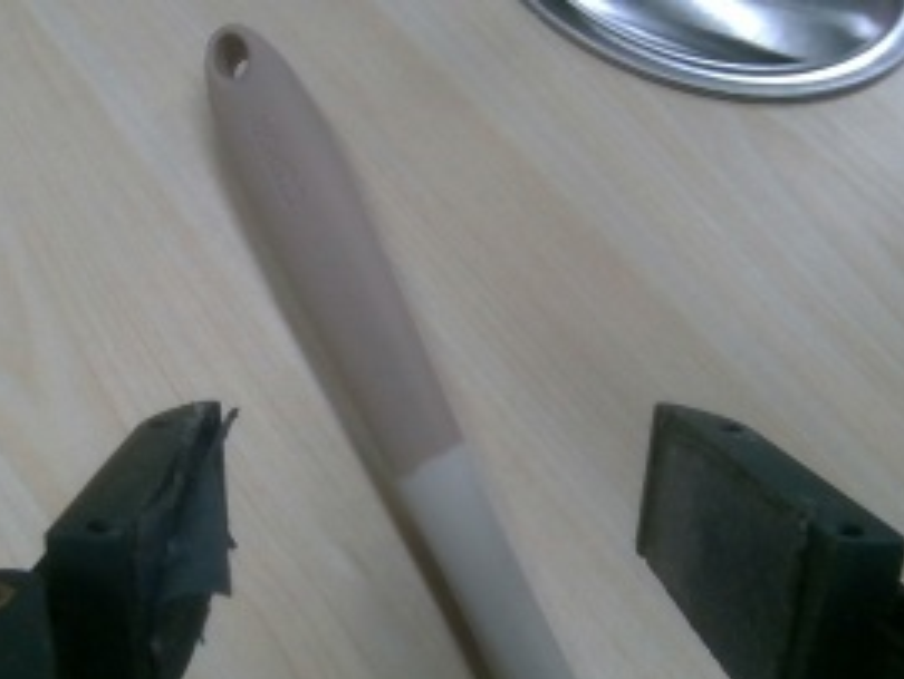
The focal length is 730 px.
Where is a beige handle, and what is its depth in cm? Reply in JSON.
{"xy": [286, 162], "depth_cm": 16.7}
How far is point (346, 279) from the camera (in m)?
0.161
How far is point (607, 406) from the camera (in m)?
0.159
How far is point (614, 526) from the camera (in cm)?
14.9
